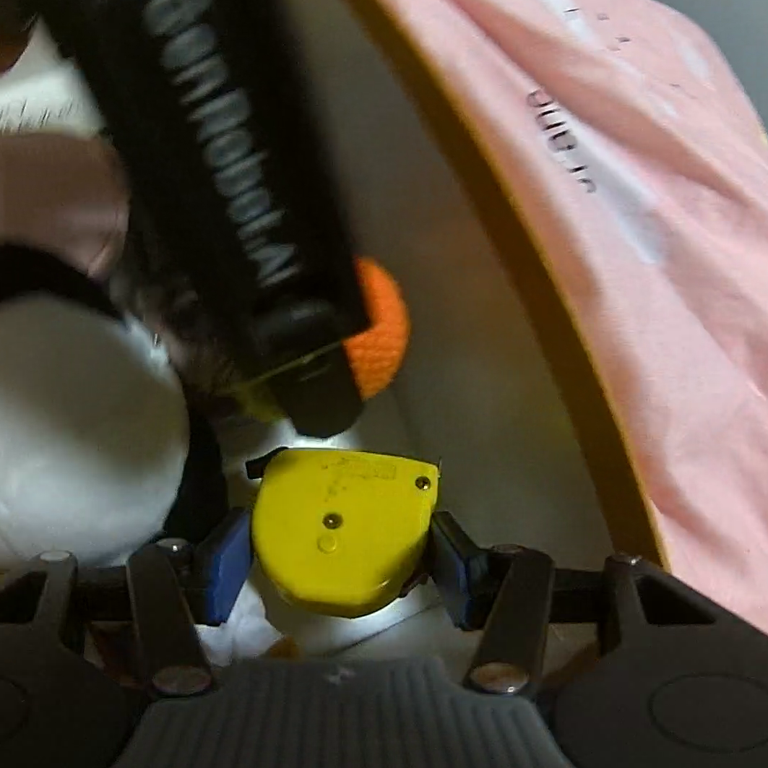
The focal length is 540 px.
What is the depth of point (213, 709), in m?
0.05
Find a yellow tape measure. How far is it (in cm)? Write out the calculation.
Pixel: (344, 529)
Opposite edges: (330, 615), (351, 450)
Apparent size = sqrt((351 - 330)^2 + (615 - 450)^2) = 166 px
Real size ≈ 4.3 cm
Depth = focal length * real size / apparent size = 540 * 4.3 / 166 = 14.0 cm
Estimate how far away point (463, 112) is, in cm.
13.4
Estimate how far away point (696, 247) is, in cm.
29.7
